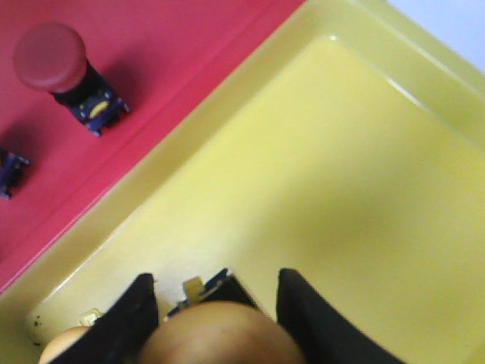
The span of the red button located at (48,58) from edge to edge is 3.6 cm.
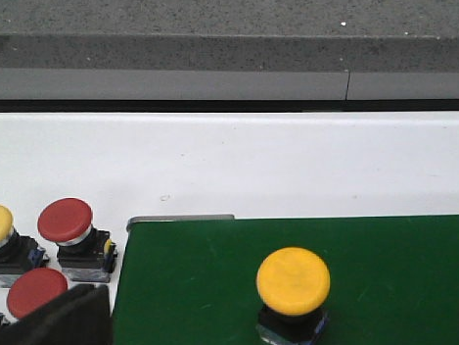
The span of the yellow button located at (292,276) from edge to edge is 3.8 cm.
